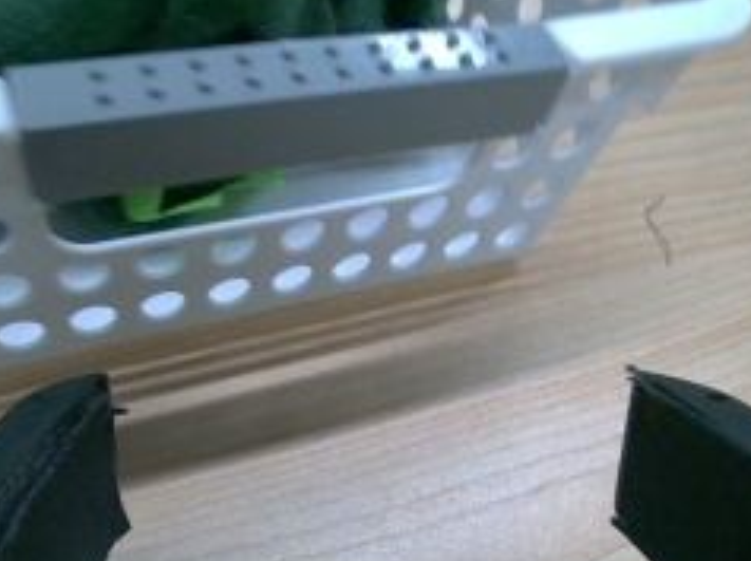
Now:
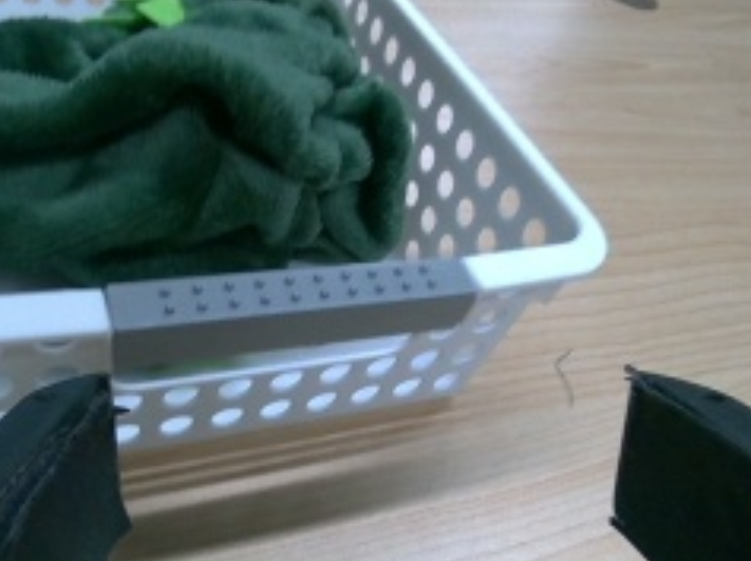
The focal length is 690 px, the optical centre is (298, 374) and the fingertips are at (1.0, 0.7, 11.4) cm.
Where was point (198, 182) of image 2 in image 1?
out of view
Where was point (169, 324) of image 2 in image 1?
[107, 120]
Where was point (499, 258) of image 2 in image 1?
[599, 22]
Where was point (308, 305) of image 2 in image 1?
[321, 88]
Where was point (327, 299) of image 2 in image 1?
[349, 79]
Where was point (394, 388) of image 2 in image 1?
[445, 246]
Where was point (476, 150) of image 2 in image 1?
out of view
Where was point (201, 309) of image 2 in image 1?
[155, 96]
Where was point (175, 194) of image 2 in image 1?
out of view
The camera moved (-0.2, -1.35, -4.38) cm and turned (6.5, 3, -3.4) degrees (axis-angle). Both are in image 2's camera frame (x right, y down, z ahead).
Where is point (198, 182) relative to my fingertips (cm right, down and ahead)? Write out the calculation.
Same point in image 1: out of view, so can't triangulate
Depth ≈ 17.1 cm
Right of the camera = (x − centre x) × depth ÷ focal length = (198 − 298) × 17.1 ÷ 690 = -2.5 cm
Down from the camera = (y − centre y) × depth ÷ focal length = (182 − 374) × 17.1 ÷ 690 = -4.8 cm
From the fingertips = (right, down, depth) − fingertips = (-2.5, -4.8, 17.1) − (1.0, 0.7, 11.4) = (-3.5, -5.5, 5.7) cm
Would closing now pinch that exact spot? no
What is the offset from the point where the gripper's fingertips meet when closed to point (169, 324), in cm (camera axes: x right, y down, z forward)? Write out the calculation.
Same point in image 1: (107, 120)
Lens distortion: small
Corrected for the turn = (107, 120) rotated by (-6.5, -3, 3.4) degrees = (88, 191)
Parallax in y = 191 − 324 = -133 px
Pixels from centre = 191 − 374 = -183 px
Depth = (focal length × move down − pixels from centre × move ahead) ÷ parallax = (690 × (-1.35) − (-183) × (-4.38)) ÷ (-133) = (-931.5 − 801.54) ÷ (-133) = -1733.04 ÷ (-133) = 13.0 cm
Right of the camera = (x − centre x) × depth ÷ focal length = (169 − 298) × 13.0 ÷ 690 = -2.4 cm
Down from the camera = (y − centre y) × depth ÷ focal length = (324 − 374) × 13.0 ÷ 690 = -0.9 cm
From the fingertips = (right, down, depth) − fingertips = (-2.4, -0.9, 13.0) − (1.0, 0.7, 11.4) = (-3.4, -1.6, 1.6) cm
Would closing now pinch that exact spot? no
